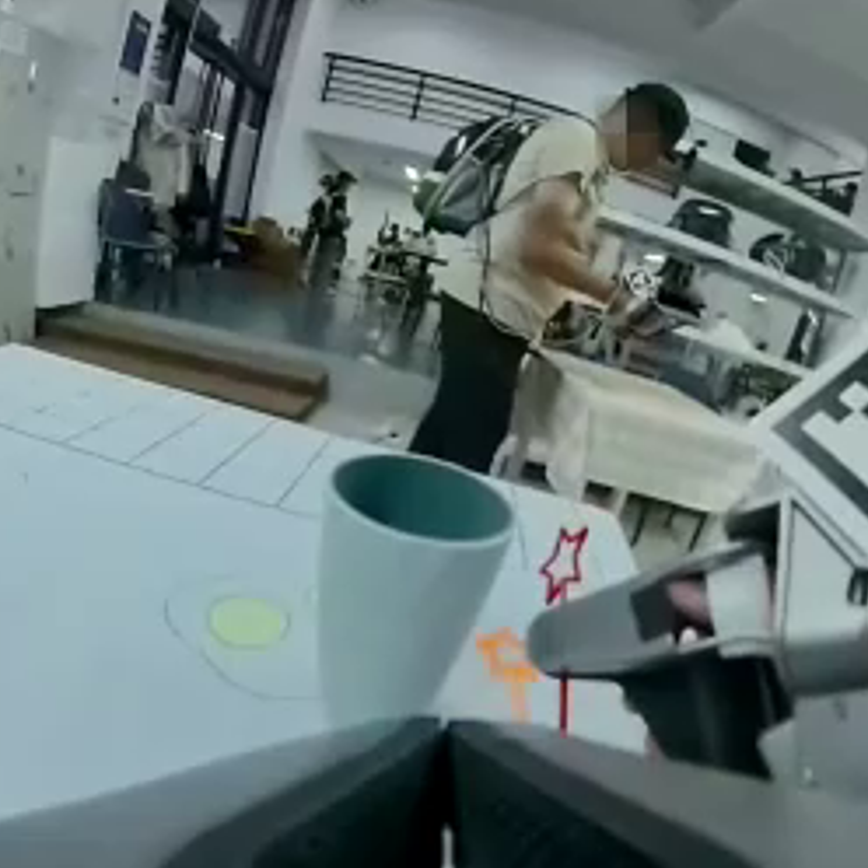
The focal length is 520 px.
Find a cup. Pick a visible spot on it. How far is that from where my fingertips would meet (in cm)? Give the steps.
Where the fingertips would meet: at (463, 698), depth ≈ 11.0 cm
Cup: at (376, 656), depth ≈ 20.7 cm
Ahead = object depth - fingertip depth = 20.7 - 11.0 = 9.7 cm
Right of the fingertips ≈ -2.9 cm
Down from the fingertips ≈ 2.9 cm
Distance = √(ahead² + right² + down²) = √(9.7² + (-2.9)² + 2.9²) = 10.5 cm
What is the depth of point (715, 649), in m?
0.16
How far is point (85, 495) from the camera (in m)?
0.35
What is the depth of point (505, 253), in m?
1.36
